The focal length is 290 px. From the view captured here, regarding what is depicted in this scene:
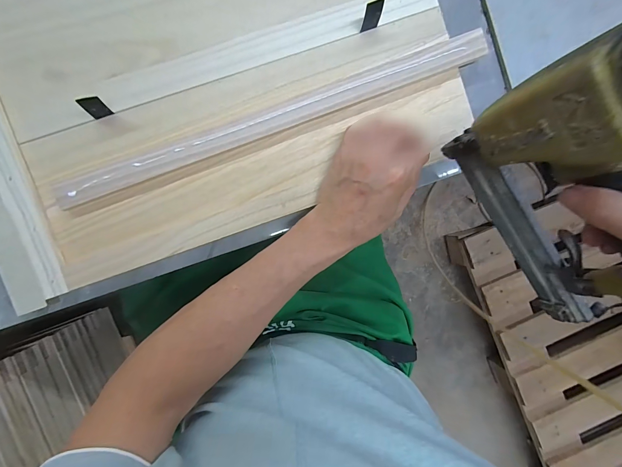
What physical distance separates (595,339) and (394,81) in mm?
1051

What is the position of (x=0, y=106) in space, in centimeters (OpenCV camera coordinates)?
(-29.7, -12.1, 27.6)

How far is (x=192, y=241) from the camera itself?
0.291 m

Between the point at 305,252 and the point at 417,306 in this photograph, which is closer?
the point at 305,252

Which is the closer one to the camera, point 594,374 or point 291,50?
point 291,50

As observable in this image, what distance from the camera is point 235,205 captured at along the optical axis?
29.8 cm

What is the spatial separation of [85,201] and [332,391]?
0.296m

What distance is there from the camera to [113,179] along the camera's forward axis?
28.1 cm

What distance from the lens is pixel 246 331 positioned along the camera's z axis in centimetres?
25.1

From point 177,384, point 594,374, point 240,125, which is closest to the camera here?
point 177,384

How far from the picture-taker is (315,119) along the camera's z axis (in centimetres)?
29.6

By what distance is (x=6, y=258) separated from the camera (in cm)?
28.0

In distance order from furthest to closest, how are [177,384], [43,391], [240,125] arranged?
1. [43,391]
2. [240,125]
3. [177,384]

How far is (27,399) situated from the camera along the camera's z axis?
0.354 m

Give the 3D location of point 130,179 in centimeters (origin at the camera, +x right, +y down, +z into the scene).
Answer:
(-17.5, -5.3, 28.1)

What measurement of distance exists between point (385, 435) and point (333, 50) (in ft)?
1.158

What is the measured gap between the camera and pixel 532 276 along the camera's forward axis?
0.931ft

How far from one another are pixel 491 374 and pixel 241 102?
1.193m

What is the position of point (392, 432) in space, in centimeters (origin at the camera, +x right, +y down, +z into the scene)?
(6.2, 15.3, 22.1)

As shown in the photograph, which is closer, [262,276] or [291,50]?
[262,276]

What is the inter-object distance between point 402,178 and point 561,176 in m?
0.104

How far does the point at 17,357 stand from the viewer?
1.181 ft

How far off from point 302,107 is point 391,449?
11.93 inches
